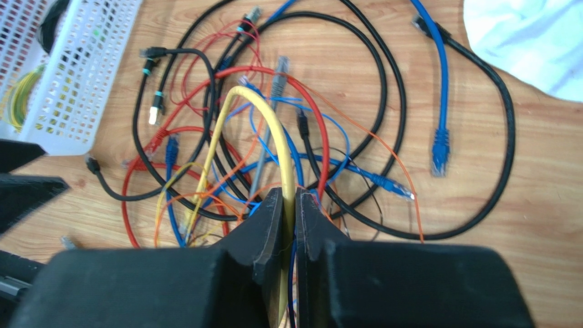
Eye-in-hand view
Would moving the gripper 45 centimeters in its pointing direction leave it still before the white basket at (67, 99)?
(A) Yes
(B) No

(B) No

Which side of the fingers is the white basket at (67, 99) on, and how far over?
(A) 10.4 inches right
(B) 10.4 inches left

(B) 10.4 inches left

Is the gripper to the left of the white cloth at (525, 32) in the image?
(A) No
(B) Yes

(B) Yes

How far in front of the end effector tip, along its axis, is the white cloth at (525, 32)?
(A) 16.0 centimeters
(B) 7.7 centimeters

(A) 16.0 centimeters

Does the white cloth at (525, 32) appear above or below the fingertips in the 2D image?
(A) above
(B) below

(A) above

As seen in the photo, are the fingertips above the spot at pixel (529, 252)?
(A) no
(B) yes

(B) yes

